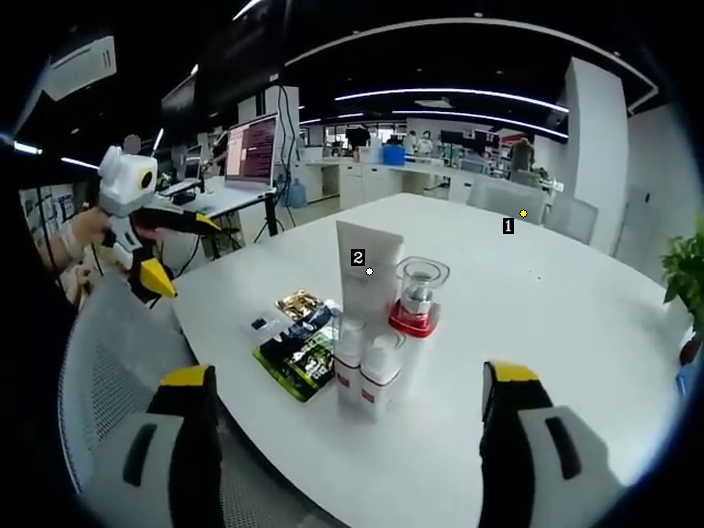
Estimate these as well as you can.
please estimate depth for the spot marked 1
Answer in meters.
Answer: ~0.916 m
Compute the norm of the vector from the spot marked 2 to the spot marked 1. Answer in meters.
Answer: ~1.156 m
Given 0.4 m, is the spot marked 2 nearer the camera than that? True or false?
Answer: true
